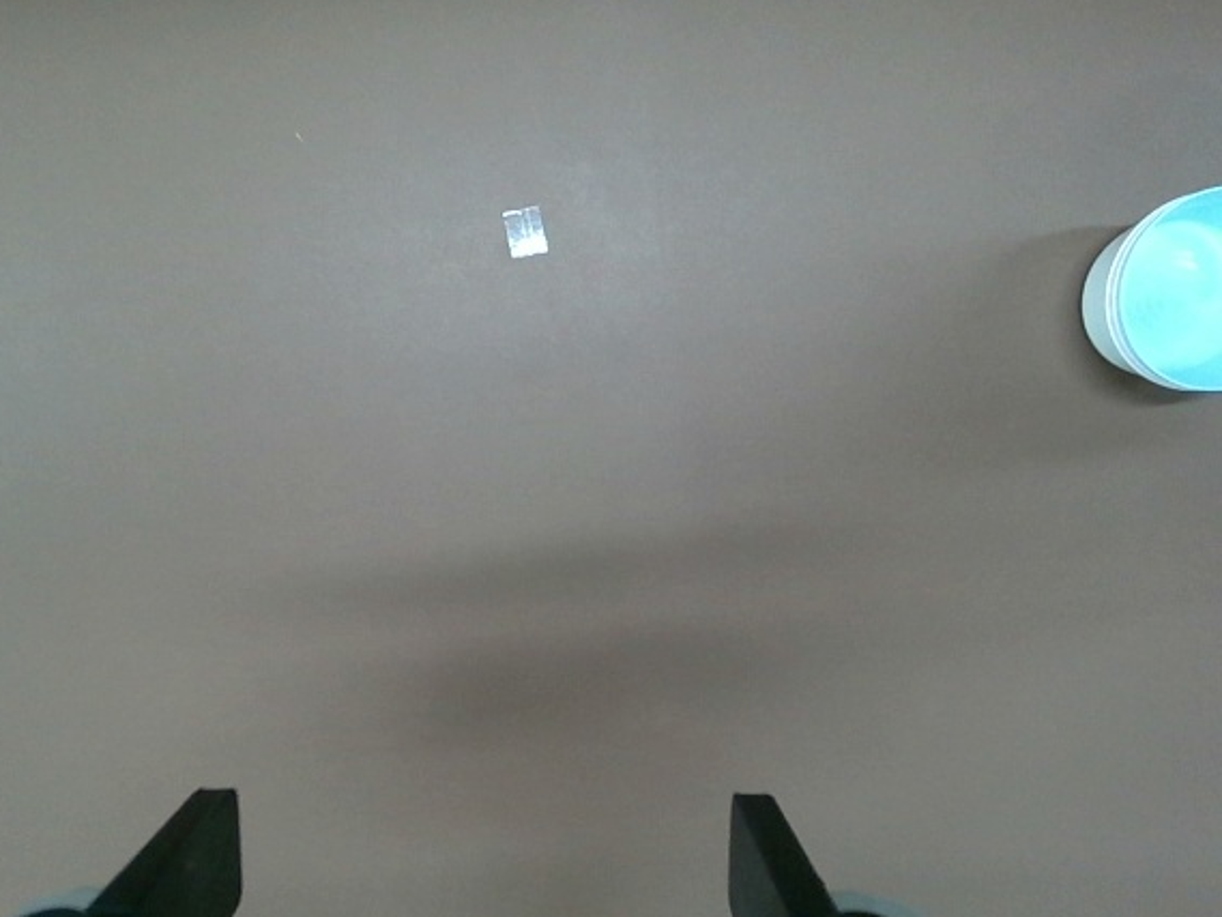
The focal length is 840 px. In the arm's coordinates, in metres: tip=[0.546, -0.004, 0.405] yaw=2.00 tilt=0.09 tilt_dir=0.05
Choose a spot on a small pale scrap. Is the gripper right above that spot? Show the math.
Small pale scrap: at (527, 239)
Going straight down, the gripper lands at: (546, 484)
Gap right in the picture ≈ -0.011 m
Gap up in the picture ≈ 0.162 m
Picture right, in the arm's axes = (cos(yaw), sin(yaw)) = (cos(2.00), sin(2.00)) = (-0.416, 0.909)
Picture up, in the arm's axes = (-sin(yaw), cos(yaw)) = (-0.909, -0.416)
Move = gap right * picture right + gap up * picture up = -0.011 * (-0.416, 0.909) + 0.162 * (-0.909, -0.416) = (-0.143, -0.077) m
Goal = tip + move = (0.546, -0.004) + (-0.143, -0.077) = (0.403, -0.081) m
Length of the move = sqrt((-0.143)^2 + (-0.077)^2) = 0.162 m
Lined up (within 0.02 m)? 0.162 >= 0.02, so no
